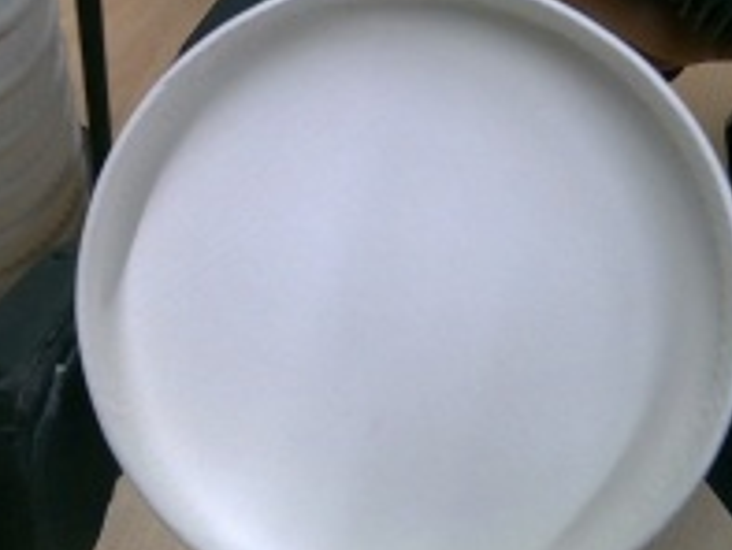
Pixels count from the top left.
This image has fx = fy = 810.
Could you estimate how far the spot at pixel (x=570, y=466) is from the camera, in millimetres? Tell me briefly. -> Estimated at 71 mm.
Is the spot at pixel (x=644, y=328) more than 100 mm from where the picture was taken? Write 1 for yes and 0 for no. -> 0
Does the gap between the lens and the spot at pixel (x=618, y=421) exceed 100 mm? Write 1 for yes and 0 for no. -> 0
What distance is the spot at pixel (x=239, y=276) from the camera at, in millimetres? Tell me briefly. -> Estimated at 72 mm.
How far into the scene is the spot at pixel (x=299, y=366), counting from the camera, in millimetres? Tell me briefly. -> Depth: 72 mm.
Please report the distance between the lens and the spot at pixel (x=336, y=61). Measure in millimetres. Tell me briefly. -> 70 mm, roughly.
